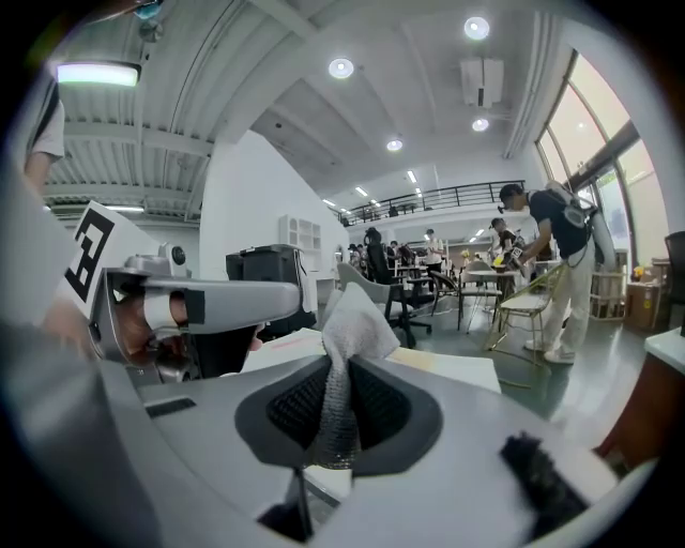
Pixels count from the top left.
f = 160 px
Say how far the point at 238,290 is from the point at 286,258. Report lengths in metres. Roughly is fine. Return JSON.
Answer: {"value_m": 1.6}
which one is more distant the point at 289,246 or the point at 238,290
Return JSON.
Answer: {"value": "point at 289,246"}
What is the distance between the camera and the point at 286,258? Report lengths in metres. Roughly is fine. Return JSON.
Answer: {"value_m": 1.6}
